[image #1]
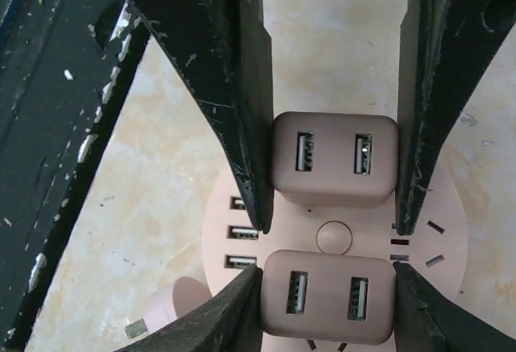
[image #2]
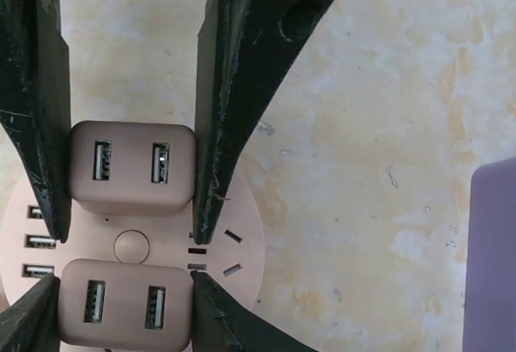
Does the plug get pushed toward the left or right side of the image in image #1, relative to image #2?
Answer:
Right.
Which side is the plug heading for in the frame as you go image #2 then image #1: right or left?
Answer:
Right.
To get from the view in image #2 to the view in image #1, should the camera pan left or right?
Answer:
Left.
